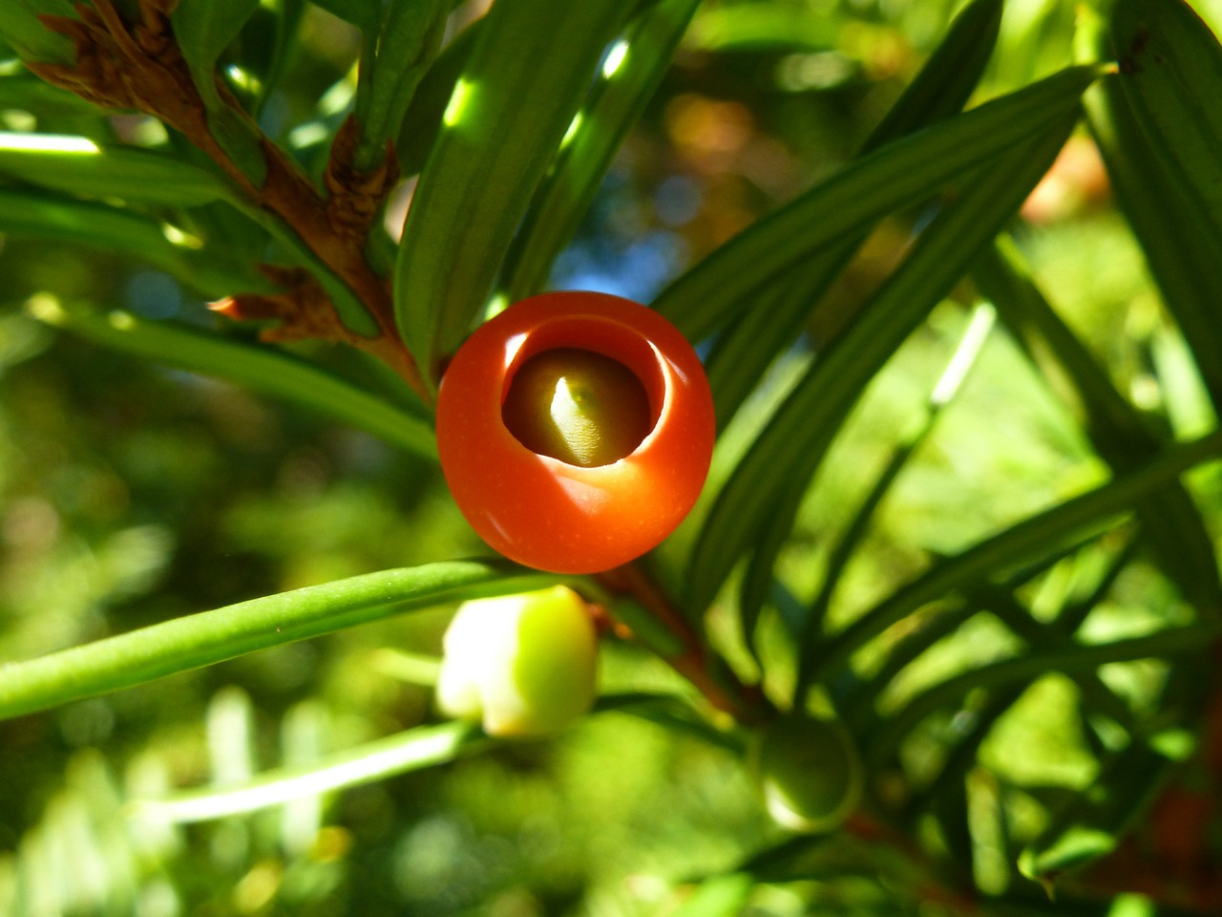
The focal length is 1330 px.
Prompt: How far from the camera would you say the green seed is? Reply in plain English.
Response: Approximately 4.0cm.

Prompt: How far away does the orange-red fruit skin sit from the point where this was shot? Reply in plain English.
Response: Roughly 3.8cm from the viewpoint.

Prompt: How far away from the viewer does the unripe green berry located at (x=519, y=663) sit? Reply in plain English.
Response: That's 4.9cm.

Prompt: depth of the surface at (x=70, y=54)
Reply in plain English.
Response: Looks like 4.0cm.

